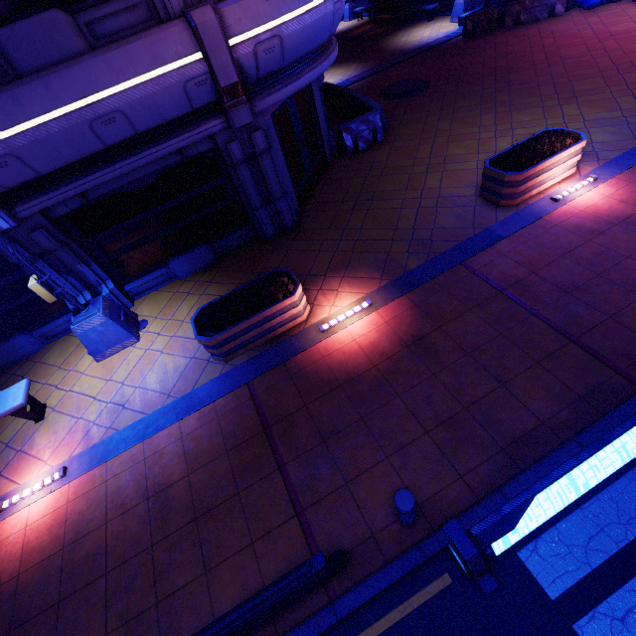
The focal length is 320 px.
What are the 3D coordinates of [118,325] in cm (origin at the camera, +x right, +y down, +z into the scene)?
(-450, 17, 718)

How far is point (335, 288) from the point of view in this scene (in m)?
7.11

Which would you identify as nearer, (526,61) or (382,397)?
(382,397)

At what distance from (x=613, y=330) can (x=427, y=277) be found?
306cm

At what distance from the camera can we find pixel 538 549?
3793mm

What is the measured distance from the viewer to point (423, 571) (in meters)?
3.91

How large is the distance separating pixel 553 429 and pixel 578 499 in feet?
2.72

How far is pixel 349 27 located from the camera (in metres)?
25.5

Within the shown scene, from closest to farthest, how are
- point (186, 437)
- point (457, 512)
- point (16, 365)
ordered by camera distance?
point (457, 512) < point (186, 437) < point (16, 365)

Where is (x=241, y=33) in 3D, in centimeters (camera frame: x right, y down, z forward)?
(-130, -489, 546)

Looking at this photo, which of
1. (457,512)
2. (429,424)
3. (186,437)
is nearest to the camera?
(457,512)

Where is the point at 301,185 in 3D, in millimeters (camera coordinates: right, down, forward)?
(-493, -3993, 9570)

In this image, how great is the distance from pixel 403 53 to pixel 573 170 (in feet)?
48.6

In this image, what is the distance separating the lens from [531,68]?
12.1m

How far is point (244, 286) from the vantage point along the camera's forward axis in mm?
6293

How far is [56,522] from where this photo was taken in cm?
522

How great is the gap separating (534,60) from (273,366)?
15865 millimetres

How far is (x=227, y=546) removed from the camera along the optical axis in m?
4.42

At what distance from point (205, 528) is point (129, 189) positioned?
22.8ft

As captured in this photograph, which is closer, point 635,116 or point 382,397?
point 382,397

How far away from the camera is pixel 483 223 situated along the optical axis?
7309 mm

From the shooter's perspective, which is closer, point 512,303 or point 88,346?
point 512,303

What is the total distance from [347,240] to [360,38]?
74.0 ft
